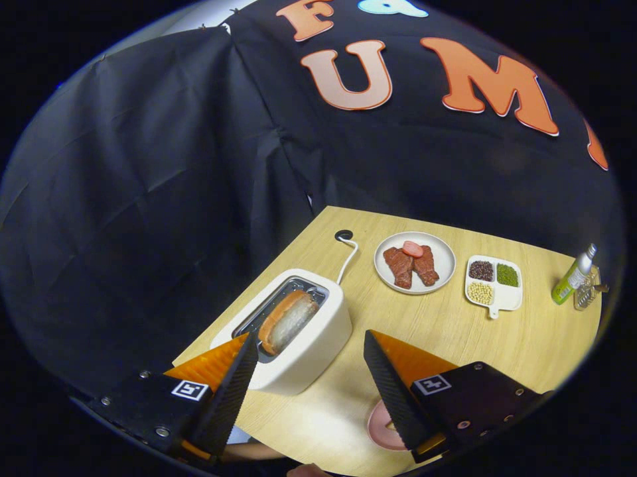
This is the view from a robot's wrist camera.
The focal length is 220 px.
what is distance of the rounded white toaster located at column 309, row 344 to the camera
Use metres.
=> Depth: 0.239 m.
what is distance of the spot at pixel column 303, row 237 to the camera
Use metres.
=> Depth: 0.708 m.
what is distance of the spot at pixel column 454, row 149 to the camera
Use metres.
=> Depth: 0.492 m.
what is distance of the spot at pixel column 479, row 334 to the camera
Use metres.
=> Depth: 0.304 m.
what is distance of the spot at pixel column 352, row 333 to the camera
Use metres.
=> Depth: 0.397 m.
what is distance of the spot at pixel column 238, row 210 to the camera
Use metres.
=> Depth: 0.872 m.
